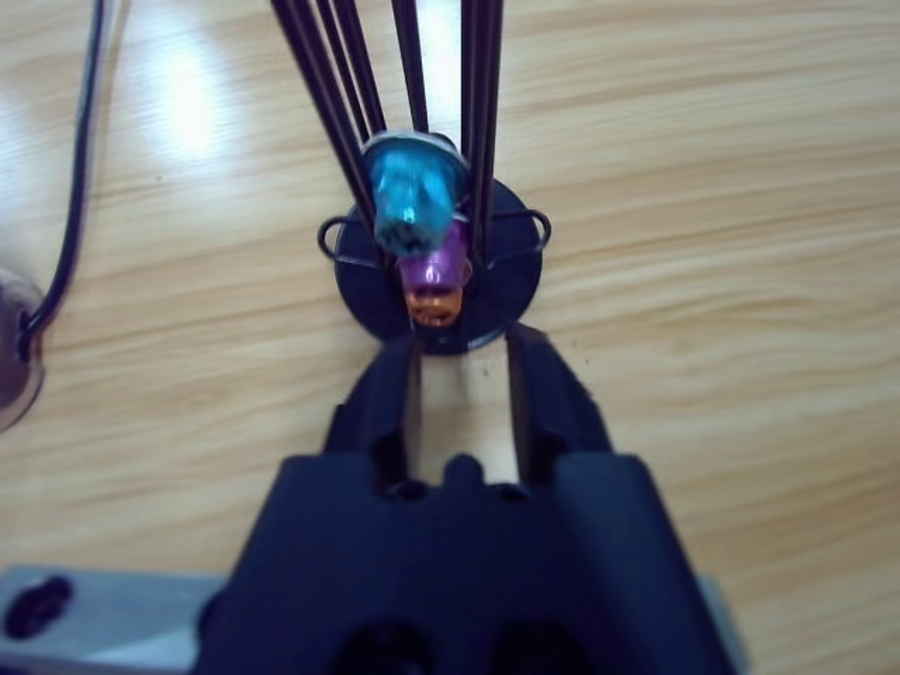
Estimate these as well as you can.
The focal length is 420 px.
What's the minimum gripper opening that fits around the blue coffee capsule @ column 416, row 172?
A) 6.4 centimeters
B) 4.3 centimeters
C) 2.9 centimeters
C

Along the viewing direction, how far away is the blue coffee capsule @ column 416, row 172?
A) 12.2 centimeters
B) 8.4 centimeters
A

